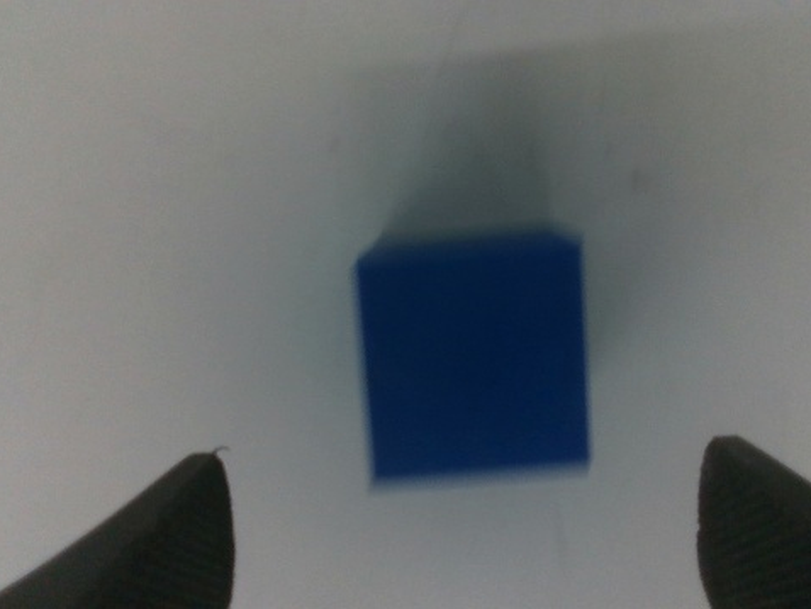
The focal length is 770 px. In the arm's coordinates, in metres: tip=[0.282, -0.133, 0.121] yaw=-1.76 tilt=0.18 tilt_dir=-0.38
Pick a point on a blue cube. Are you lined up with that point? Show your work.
Blue cube: pixel (469, 302)
Spot straight below the gripper: (450, 394)
Error right in the image: about 0.005 m
Error up in the image: about 0.021 m
Image right, in the arm's axes = (cos(yaw), sin(yaw)) = (cos(-1.76), sin(-1.76)) = (-0.188, -0.982)
Image up, in the arm's axes = (-sin(yaw), cos(yaw)) = (0.982, -0.188)
Move = error right * image right + error up * image up = 0.005 * (-0.188, -0.982) + 0.021 * (0.982, -0.188) = (0.020, -0.009) m
Target = tip + move = (0.282, -0.133) + (0.020, -0.009) = (0.302, -0.142) m
Length of the move = sqrt(0.020^2 + (-0.009)^2) = 0.022 m
Lined up (within 0.02 m)? 0.022 >= 0.02, so no
